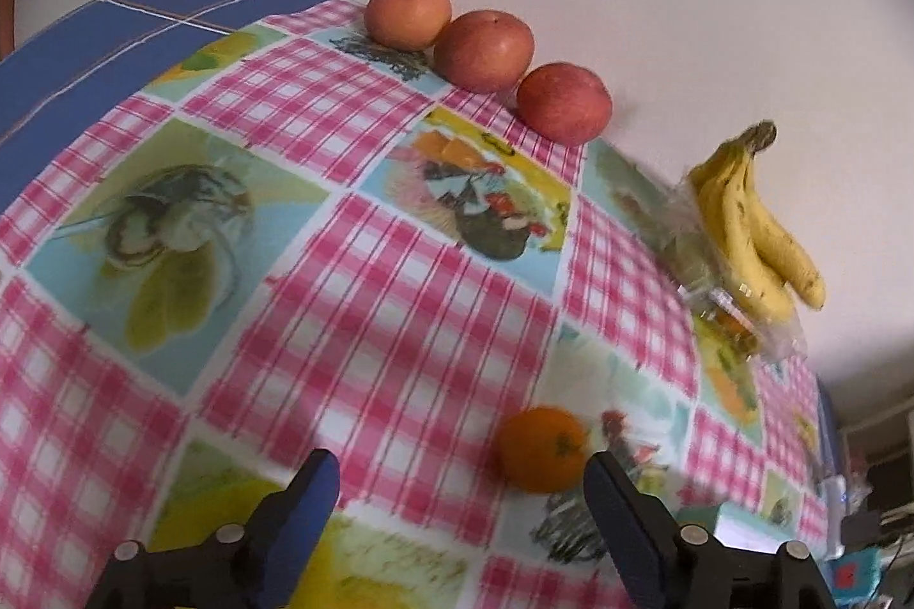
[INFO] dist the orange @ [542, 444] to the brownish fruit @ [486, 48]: 10.8 in
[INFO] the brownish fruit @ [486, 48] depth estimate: 9.0 in
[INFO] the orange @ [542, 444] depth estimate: 5.5 in
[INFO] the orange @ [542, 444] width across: 1.4 in
